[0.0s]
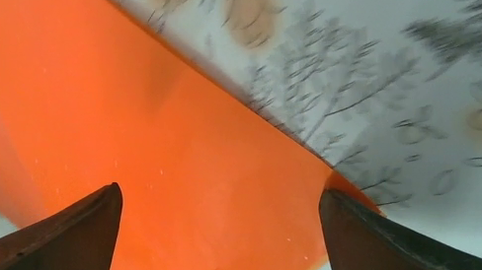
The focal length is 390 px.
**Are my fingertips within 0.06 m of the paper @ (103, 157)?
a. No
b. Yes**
a.

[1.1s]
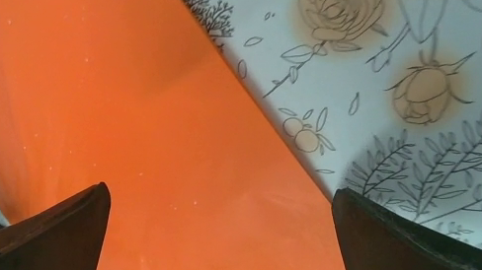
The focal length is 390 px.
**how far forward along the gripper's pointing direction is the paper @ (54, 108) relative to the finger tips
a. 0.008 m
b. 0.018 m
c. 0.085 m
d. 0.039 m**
c.

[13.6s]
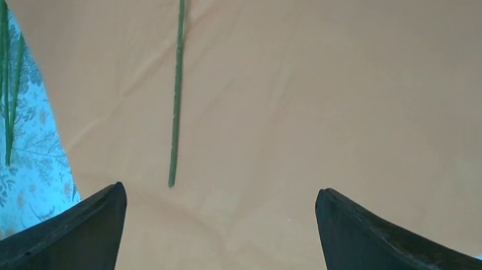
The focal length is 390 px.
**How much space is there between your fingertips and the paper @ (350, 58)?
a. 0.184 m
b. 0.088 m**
a.

